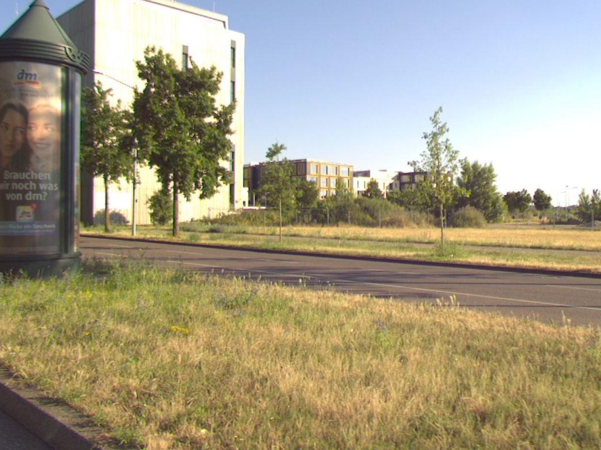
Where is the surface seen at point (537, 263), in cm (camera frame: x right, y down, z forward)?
(712, 116, 1645)

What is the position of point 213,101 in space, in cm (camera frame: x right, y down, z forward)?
(-516, -738, 3575)

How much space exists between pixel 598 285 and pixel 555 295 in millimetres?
2818

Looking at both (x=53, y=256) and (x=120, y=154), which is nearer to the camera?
(x=53, y=256)

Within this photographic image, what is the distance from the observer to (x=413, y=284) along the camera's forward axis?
1273 cm

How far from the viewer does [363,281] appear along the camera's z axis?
13.4 metres

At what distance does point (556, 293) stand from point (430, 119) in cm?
1063

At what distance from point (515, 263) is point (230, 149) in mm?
20276

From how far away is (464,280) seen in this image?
13.7m

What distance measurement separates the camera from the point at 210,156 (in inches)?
1408

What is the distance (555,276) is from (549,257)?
527cm

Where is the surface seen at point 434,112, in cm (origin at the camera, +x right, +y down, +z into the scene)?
(489, -398, 2027)

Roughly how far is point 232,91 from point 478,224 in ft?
112

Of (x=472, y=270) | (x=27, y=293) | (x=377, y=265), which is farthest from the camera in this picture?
(x=377, y=265)

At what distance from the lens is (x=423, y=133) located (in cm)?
2002

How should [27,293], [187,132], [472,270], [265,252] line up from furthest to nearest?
[187,132]
[265,252]
[472,270]
[27,293]

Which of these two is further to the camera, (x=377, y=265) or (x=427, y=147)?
(x=427, y=147)

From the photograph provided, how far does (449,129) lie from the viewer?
20.3 m

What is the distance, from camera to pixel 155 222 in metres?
61.0

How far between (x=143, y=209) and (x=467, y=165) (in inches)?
1985

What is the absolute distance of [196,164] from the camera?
3112cm

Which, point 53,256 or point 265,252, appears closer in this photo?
point 53,256

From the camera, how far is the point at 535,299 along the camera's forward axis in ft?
33.1
